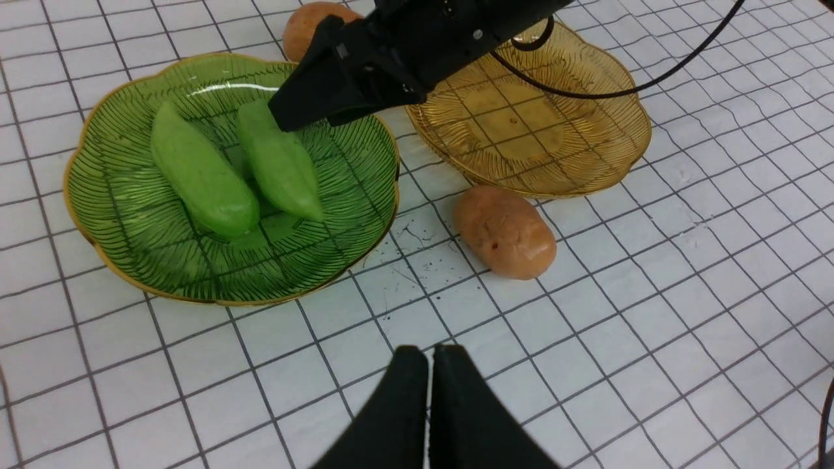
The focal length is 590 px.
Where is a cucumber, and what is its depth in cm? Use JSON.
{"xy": [218, 197], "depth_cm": 43.2}
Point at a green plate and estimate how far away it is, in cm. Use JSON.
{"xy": [169, 256], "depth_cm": 44.5}
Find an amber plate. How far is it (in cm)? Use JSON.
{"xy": [545, 145], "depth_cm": 59.2}
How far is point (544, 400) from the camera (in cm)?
44.0
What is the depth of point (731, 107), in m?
0.68
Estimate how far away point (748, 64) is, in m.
0.74
